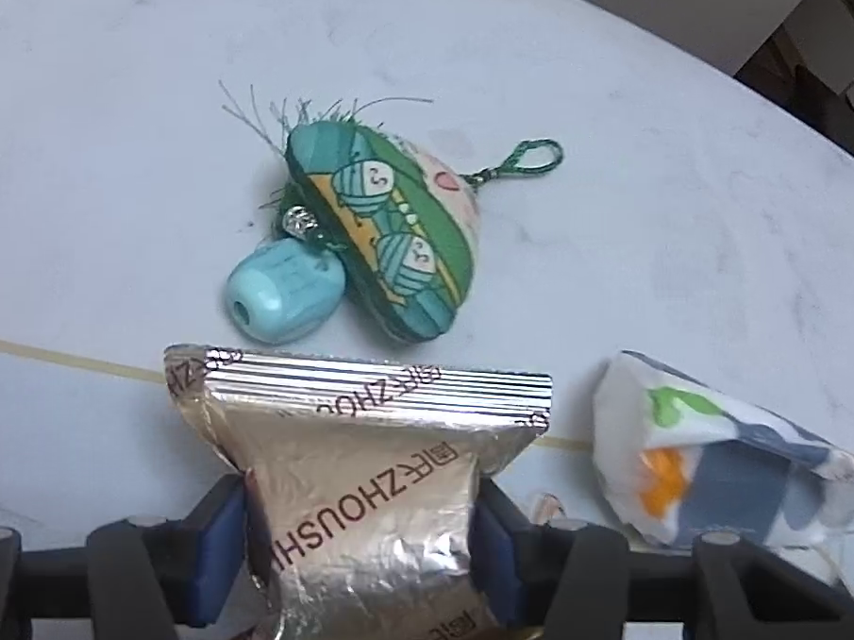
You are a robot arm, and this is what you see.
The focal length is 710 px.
A caption banner slides in from one edge of the photo. From which edge, bottom or top, must it come to cover the shiny gold snack packet near (x=369, y=497) before the green cloth pouch?
Answer:
bottom
Printing this photo line by line beginning at the top, would the green cloth pouch start printing later than the shiny gold snack packet near (x=369, y=497)?
Answer:
no
Would the centre of the photo get closer to the small light blue bead near (x=284, y=304) if the small light blue bead near (x=284, y=304) were nudged slightly leftward?
Answer:
no
